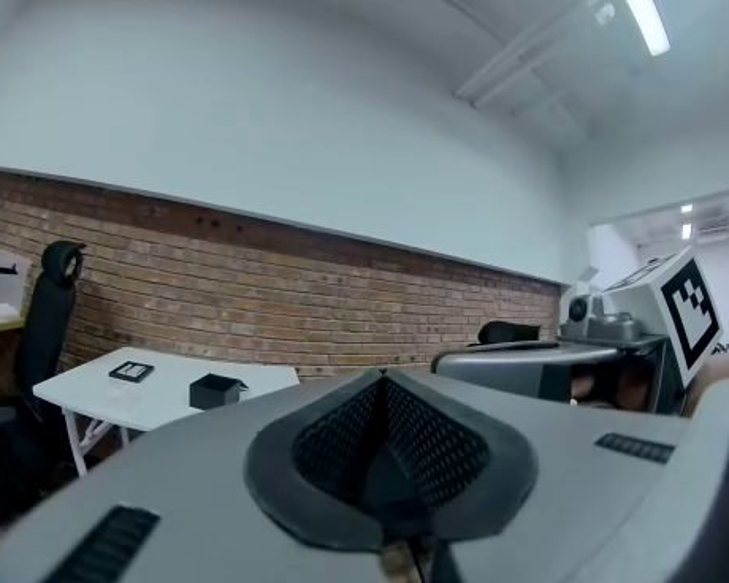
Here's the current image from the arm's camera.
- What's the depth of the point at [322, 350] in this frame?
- The point at [322, 350] sits about 1.194m away.
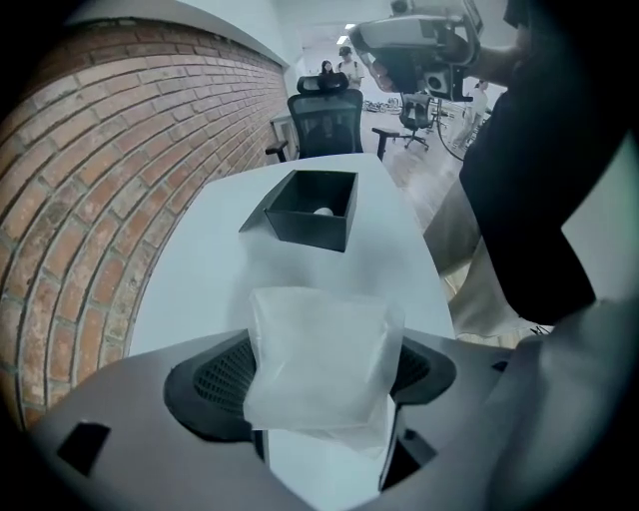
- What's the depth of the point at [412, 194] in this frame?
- The point at [412, 194] sits about 1.382m away.
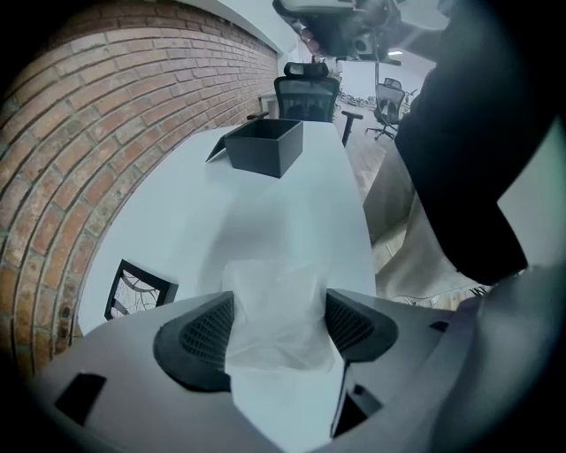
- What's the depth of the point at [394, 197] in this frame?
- The point at [394, 197] sits about 0.273m away.
